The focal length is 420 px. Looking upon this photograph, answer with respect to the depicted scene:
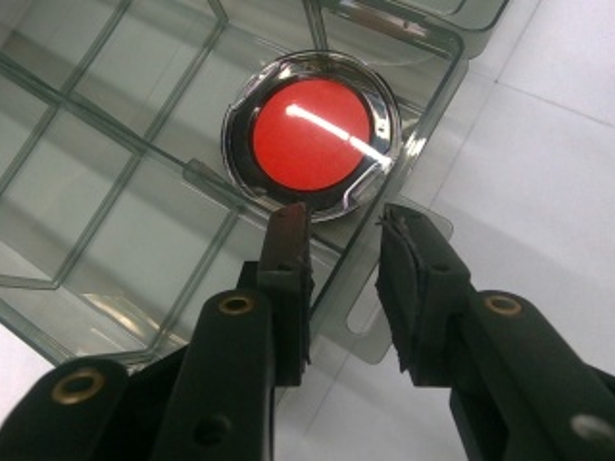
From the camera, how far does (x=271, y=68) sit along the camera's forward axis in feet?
0.464

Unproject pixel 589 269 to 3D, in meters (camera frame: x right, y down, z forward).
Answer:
(0.088, 0.012, 0.129)

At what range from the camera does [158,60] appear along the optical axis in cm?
17.2

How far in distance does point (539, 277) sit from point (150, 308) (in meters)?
0.132

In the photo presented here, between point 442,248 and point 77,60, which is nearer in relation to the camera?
point 442,248

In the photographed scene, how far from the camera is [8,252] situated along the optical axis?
0.551 ft

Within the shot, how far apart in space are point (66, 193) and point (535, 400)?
17.5cm

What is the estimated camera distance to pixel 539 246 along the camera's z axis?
133 mm

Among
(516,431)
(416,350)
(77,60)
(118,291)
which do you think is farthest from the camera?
(77,60)

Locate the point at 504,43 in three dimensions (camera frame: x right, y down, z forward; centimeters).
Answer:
(7.0, -6.7, 14.7)

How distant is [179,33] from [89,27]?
44 mm

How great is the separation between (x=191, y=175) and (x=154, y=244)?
0.096ft

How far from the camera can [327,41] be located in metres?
0.155

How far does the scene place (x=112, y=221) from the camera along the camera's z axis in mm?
161

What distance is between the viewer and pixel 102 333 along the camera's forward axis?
15.4 cm

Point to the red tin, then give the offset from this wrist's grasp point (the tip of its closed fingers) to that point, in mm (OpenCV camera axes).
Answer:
[310,135], offset (-9, -36, 18)

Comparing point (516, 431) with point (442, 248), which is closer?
point (516, 431)

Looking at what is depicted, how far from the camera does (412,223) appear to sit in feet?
0.297
